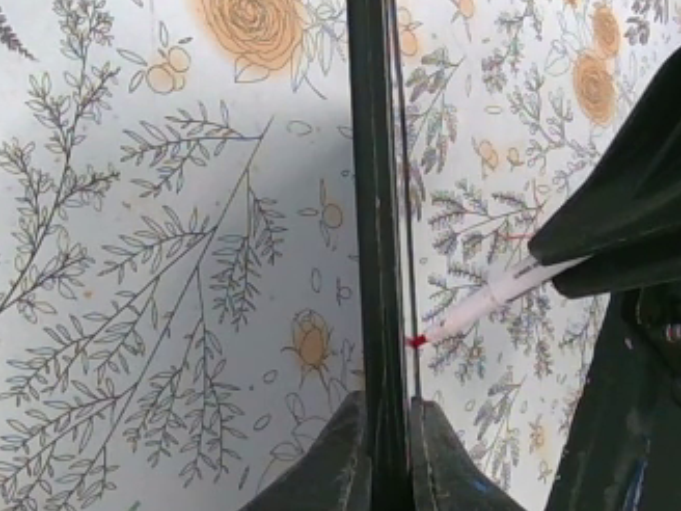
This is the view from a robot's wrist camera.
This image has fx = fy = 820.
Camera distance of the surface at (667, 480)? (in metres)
0.431 metres

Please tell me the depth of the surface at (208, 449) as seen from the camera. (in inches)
10.0 inches

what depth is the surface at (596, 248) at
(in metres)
0.235 metres

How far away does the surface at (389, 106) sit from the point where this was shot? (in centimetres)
11.3 centimetres

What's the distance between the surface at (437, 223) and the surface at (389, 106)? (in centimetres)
22.7 centimetres

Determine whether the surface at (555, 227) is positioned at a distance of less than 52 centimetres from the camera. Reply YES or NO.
YES

